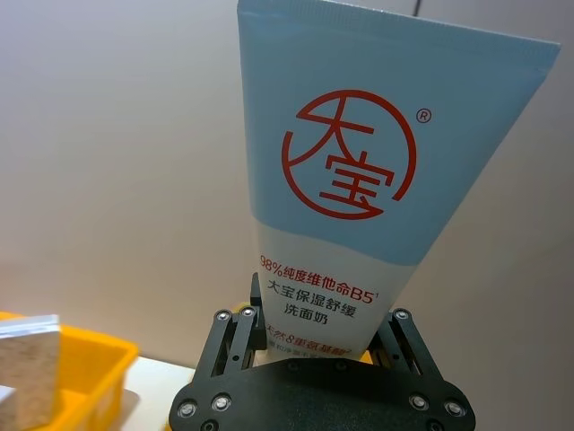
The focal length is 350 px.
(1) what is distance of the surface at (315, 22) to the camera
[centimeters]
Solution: ~7.9 cm
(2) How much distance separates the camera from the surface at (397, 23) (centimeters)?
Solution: ~7.6 cm
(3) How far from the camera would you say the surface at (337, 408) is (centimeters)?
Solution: ~10.6 cm
